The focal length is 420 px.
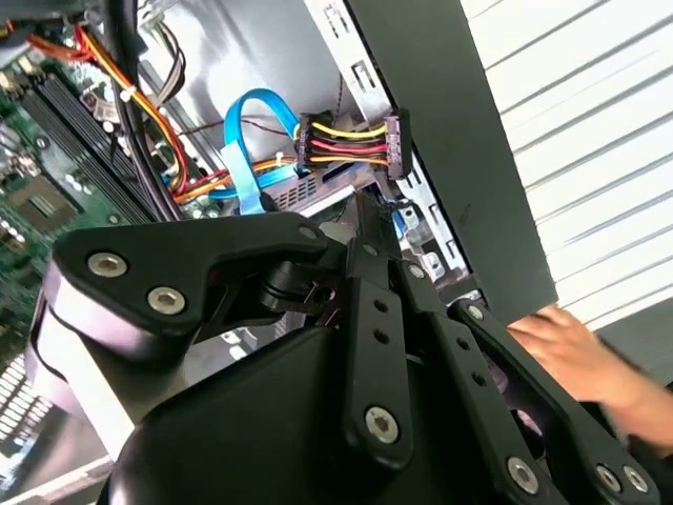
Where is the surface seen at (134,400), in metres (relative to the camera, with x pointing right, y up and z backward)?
(-0.032, -0.024, -0.065)

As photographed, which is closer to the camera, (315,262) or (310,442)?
(310,442)

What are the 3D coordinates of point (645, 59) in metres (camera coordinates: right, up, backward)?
(0.244, 0.150, -0.324)

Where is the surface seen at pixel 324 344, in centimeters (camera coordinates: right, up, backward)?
(-0.2, -2.0, -8.6)

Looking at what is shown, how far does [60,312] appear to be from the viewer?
0.227 feet

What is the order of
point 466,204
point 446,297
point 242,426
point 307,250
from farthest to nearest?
point 446,297, point 466,204, point 307,250, point 242,426

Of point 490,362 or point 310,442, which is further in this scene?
point 490,362

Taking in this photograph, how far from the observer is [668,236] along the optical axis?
408mm

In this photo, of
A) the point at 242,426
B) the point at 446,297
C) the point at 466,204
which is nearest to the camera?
the point at 242,426

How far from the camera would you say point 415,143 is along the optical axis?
0.560 ft

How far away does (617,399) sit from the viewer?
45.1 centimetres

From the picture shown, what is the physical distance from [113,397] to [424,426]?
5.4 cm

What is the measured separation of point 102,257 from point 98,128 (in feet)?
0.912

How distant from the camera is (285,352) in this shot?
0.258ft

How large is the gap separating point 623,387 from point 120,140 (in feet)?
1.790

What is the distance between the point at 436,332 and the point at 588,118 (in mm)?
340

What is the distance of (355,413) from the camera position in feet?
0.209

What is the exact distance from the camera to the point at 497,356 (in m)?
0.108

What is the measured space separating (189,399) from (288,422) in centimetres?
1.6

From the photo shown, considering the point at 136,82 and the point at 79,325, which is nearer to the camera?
the point at 79,325

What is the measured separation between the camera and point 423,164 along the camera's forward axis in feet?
0.580

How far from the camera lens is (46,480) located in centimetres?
28.8

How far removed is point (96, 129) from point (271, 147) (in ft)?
0.423
